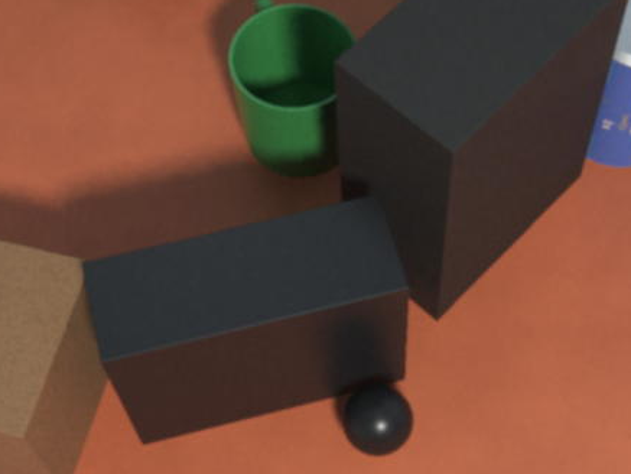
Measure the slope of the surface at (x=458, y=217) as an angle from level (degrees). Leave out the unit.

90

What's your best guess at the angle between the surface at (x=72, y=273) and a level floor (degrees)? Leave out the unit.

0

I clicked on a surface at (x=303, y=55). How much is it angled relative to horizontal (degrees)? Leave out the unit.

88

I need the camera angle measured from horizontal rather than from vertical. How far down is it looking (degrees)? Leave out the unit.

61

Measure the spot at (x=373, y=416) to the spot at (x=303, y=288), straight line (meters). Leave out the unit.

0.095

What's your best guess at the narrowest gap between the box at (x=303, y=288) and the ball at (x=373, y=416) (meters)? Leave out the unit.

0.007

